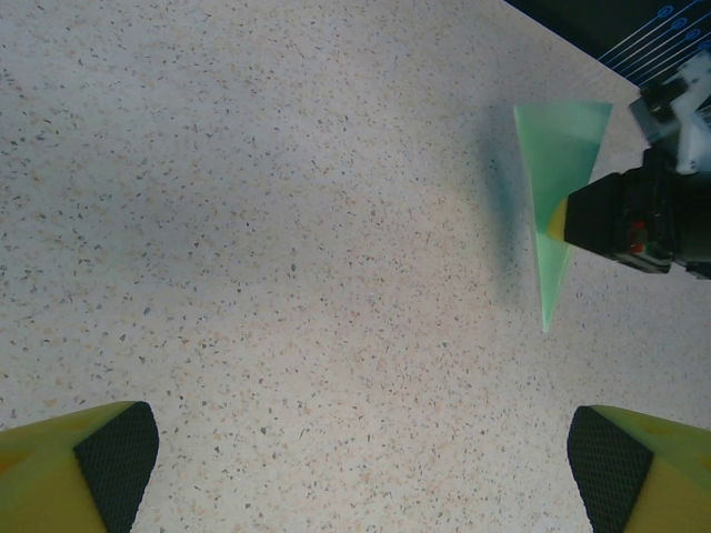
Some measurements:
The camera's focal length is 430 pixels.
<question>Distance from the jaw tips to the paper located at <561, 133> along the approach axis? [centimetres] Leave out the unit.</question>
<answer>30.9</answer>
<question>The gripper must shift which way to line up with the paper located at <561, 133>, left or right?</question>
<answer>right</answer>
